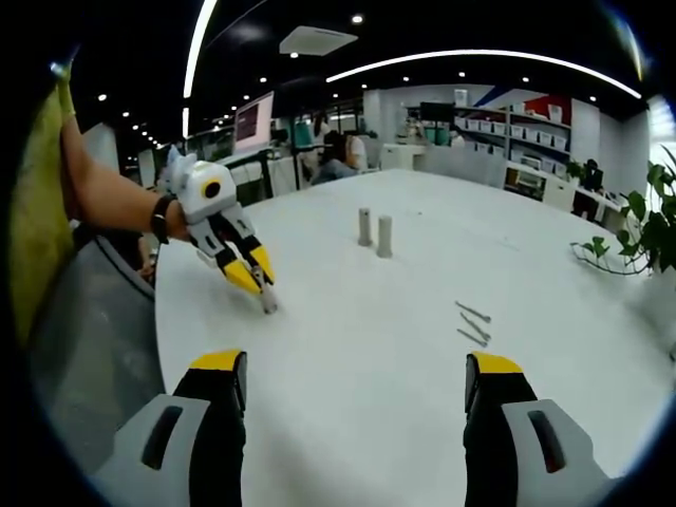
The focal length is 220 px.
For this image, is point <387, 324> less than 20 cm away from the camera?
No

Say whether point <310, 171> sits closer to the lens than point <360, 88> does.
Yes

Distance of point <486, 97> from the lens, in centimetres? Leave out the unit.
347.9

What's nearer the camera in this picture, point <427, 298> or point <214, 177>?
point <214, 177>

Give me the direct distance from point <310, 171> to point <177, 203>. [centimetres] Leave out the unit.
232.1

